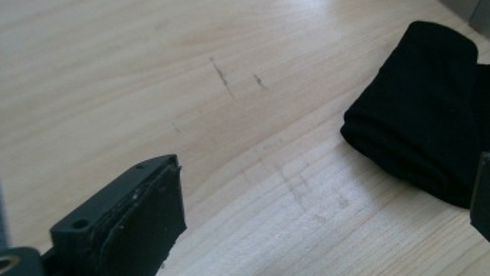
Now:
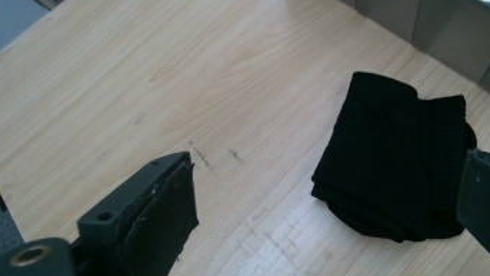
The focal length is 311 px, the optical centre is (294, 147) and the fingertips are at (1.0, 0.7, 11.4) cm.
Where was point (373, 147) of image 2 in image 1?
[424, 91]
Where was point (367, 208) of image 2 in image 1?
[409, 148]
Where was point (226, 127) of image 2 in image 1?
[255, 53]
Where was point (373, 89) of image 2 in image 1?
[433, 37]
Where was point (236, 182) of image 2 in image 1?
[254, 107]
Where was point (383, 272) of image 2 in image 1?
[405, 233]
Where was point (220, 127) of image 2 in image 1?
[249, 52]
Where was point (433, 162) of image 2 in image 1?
[487, 120]
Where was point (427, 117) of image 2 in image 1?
[484, 81]
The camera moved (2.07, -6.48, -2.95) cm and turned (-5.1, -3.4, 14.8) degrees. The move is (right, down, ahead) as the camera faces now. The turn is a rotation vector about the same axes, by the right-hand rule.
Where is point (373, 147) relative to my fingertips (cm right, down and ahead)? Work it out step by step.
In image 1: (424, 91)
Lens distortion: small
Corrected for the turn = (424, 91) rotated by (5.1, 3.4, -14.8) degrees = (426, 25)
Shift in y = 25 - 147 = -122 px
Pixels from centre = 25 - 147 = -122 px
Depth = (focal length * move down - pixels from centre * move ahead) / shift = (311 * (-6.48) - (-122) * (-2.95)) / (-122) = (-2015.28 - 359.9) / (-122) = -2375.18 / (-122) = 19.5 cm
Right of the camera = (x - centre x) * depth / focal length = (373 - 294) * 19.5 / 311 = 5.0 cm
Down from the camera = (y - centre y) * depth / focal length = (147 - 147) * 19.5 / 311 = 0.0 cm
Offset = (right, down, depth) - fingertips = (5.0, 0.0, 19.5) - (1.0, 0.7, 11.4) = (4.0, -0.7, 8.1) cm
Between the fingers? no
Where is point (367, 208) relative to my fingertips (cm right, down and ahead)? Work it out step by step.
In image 1: (409, 148)
Lens distortion: small
Corrected for the turn = (409, 148) rotated by (5.1, 3.4, -14.8) degrees = (424, 87)
Shift in y = 87 - 208 = -121 px
Pixels from centre = 87 - 147 = -60 px
Depth = (focal length * move down - pixels from centre * move ahead) / shift = (311 * (-6.48) - (-60) * (-2.95)) / (-121) = (-2015.28 - 177) / (-121) = -2192.28 / (-121) = 18.1 cm
Right of the camera = (x - centre x) * depth / focal length = (367 - 294) * 18.1 / 311 = 4.2 cm
Down from the camera = (y - centre y) * depth / focal length = (208 - 147) * 18.1 / 311 = 3.6 cm
Offset = (right, down, depth) - fingertips = (4.2, 3.6, 18.1) - (1.0, 0.7, 11.4) = (3.2, 2.9, 6.7) cm
Between the fingers? no
